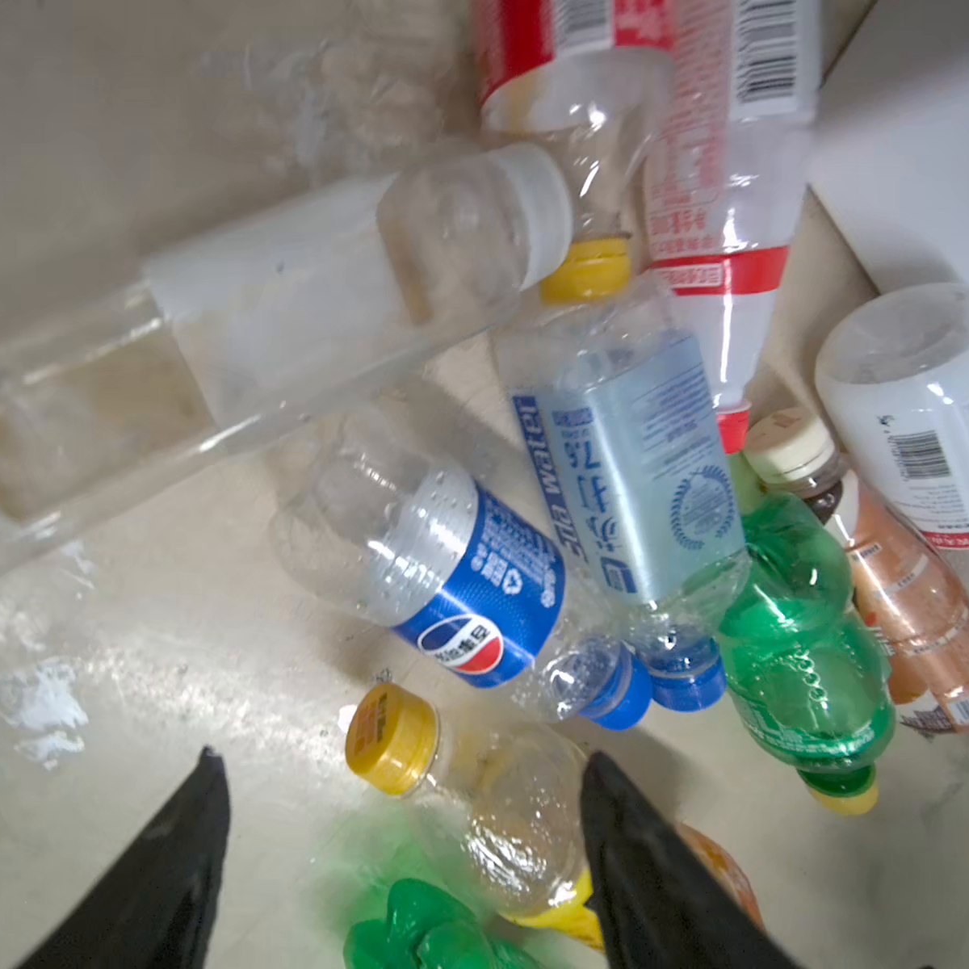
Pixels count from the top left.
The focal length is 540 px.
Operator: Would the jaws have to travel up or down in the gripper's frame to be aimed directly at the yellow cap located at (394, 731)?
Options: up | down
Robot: down
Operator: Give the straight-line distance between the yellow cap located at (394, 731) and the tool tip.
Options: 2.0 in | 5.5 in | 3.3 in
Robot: 3.3 in
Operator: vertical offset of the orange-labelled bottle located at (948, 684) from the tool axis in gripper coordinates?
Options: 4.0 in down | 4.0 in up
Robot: 4.0 in down
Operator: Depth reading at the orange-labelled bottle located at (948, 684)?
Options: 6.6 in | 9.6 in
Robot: 9.6 in
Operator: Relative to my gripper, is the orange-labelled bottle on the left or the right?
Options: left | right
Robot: right
